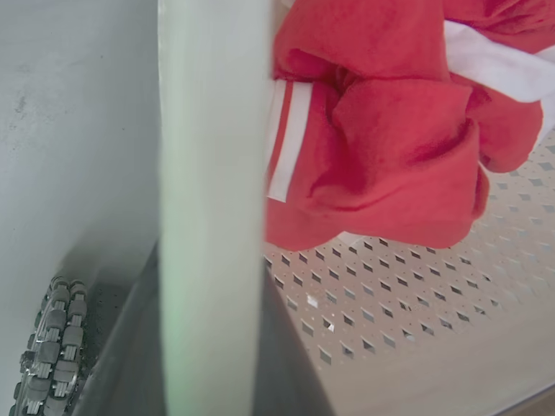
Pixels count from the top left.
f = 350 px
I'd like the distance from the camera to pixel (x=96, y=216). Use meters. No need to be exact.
The depth is 0.46 m.
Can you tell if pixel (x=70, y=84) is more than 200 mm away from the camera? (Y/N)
Y
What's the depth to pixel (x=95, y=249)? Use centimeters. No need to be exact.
Looks like 48 cm.
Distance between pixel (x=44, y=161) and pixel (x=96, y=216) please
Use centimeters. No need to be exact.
10 cm
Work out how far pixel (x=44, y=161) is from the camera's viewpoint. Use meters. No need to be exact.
The camera is 0.41 m from pixel (x=44, y=161).
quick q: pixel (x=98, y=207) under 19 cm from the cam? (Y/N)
N
